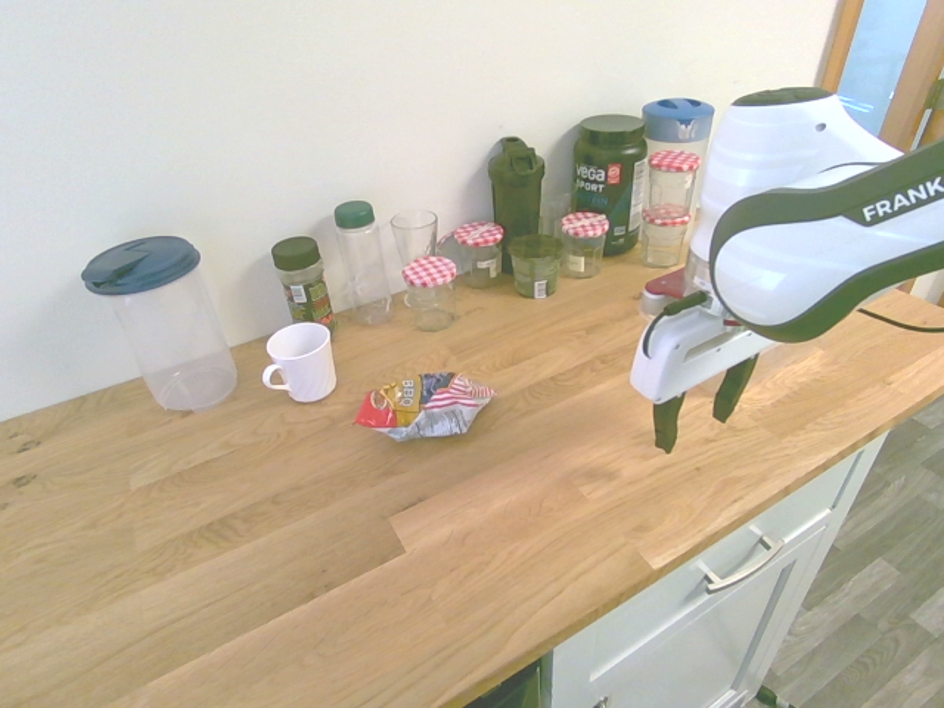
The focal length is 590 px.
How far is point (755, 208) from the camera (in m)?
0.36
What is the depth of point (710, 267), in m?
0.49
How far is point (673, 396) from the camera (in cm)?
55.4
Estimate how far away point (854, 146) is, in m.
0.40
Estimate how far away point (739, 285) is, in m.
0.38
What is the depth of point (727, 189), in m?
0.45
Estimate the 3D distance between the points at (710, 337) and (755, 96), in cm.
19.9
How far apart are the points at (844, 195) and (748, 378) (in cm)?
32.7
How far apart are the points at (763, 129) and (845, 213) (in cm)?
13.0
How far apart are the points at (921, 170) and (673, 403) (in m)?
0.30
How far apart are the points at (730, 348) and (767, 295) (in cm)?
20.1
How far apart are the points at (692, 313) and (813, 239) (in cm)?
18.0
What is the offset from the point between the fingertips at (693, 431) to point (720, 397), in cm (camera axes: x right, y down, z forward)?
3.1, -3.7, 0.5
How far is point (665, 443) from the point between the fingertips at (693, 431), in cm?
5.1
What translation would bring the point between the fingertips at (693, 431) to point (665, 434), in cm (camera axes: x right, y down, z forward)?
-4.3, -0.2, -3.8
